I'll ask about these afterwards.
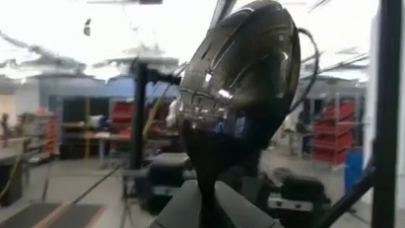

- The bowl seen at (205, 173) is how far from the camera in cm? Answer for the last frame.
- About 10 cm
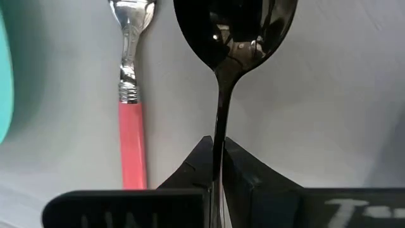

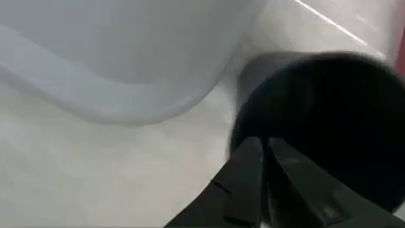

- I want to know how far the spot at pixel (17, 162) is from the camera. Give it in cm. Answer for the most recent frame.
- About 25 cm
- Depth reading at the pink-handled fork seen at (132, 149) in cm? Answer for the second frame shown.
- About 12 cm
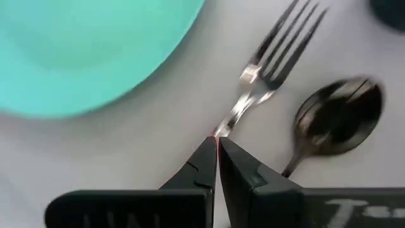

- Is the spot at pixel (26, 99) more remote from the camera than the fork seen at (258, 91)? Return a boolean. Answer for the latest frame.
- True
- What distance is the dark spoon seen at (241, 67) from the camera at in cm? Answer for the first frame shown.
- About 9 cm
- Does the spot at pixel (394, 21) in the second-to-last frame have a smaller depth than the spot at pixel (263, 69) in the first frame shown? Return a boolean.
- False
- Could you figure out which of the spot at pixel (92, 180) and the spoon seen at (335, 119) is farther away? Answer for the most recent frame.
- The spot at pixel (92, 180)
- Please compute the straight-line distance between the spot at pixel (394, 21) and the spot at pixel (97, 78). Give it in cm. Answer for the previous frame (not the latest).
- About 19 cm
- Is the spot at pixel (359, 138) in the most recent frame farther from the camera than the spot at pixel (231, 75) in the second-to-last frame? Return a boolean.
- False
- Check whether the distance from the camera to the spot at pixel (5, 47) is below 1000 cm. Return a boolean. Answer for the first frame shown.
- True
